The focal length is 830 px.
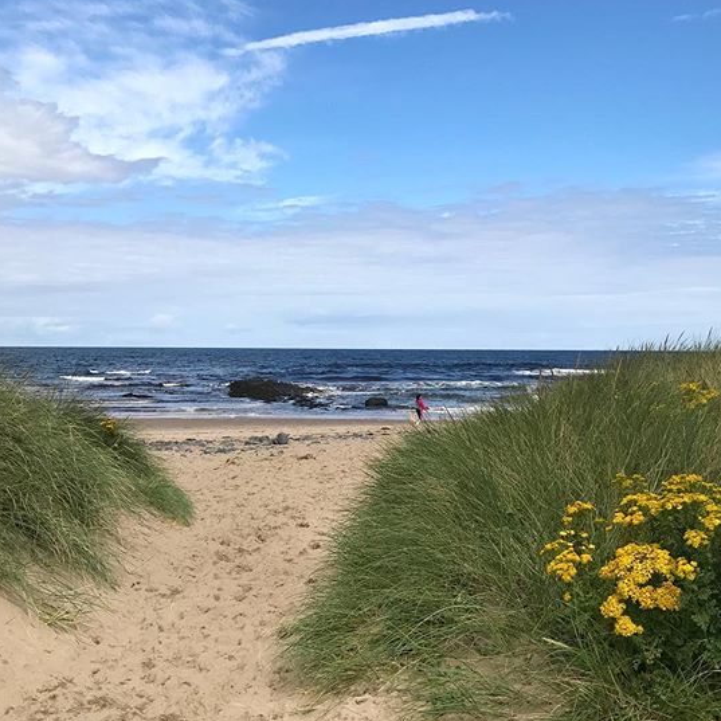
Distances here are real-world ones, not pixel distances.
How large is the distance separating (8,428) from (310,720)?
374 centimetres

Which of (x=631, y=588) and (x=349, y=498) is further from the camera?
(x=349, y=498)

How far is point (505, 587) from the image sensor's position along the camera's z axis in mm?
4581

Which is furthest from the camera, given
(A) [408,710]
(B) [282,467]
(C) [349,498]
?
(B) [282,467]

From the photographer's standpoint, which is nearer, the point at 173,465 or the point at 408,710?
the point at 408,710

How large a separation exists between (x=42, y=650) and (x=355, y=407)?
2783 centimetres

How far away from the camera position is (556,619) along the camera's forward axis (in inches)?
166

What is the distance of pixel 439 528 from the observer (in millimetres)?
5275

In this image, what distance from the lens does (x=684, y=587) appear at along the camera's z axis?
3.70 meters

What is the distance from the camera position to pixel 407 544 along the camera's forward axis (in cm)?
542

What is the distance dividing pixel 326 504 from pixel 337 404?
24.6 metres

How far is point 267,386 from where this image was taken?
38.5m

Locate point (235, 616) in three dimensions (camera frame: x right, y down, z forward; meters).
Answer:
(-0.95, 1.96, 6.38)

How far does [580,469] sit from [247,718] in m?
2.45

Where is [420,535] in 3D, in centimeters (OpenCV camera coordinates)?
(39, 112, 531)

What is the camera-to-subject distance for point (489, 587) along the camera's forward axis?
4.68m

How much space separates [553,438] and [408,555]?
131 cm

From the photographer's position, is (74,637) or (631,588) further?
(74,637)

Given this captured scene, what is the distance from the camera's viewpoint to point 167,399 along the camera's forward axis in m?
35.3

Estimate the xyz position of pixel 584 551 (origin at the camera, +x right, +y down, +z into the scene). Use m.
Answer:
(1.17, 0.99, 4.29)

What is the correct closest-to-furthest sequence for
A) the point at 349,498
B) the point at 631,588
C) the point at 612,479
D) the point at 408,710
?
the point at 631,588 → the point at 408,710 → the point at 612,479 → the point at 349,498

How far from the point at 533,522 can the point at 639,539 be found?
707mm

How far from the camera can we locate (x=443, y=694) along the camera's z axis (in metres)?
4.14
